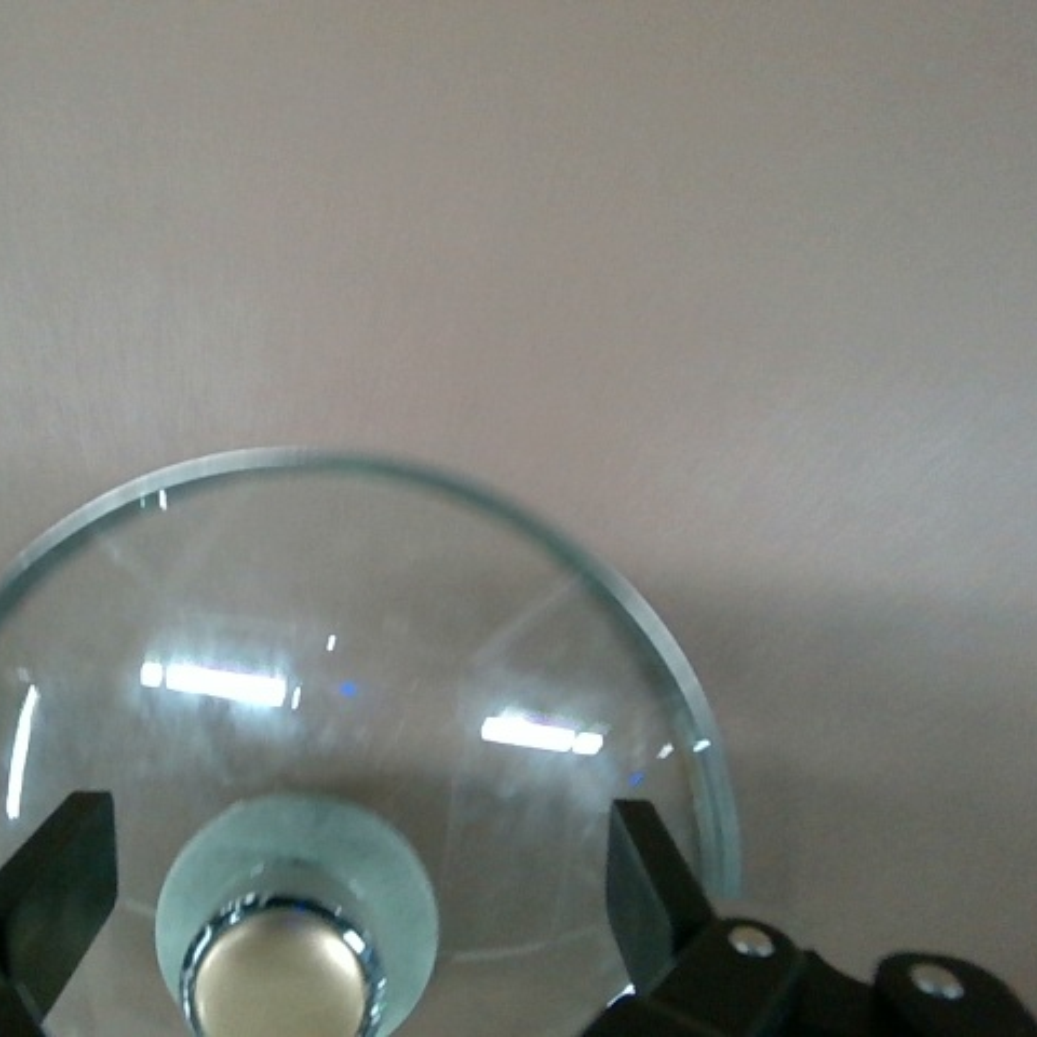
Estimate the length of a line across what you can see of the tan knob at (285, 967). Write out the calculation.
Physical size ≈ 3.9 cm
Edge pixels: (189, 967), (370, 967)
Apparent size = 370 − 189 = 181 px
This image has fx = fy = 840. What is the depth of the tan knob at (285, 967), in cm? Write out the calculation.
Distance = focal length × physical size ÷ apparent size = 840 × 3.9 ÷ 181 = 18.1 cm
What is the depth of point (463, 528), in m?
0.24
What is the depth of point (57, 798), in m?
0.24
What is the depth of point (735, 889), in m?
0.25
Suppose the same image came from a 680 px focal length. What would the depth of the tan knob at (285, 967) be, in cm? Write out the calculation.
Distance = focal length × physical size ÷ apparent size = 680 × 3.9 ÷ 181 = 14.7 cm
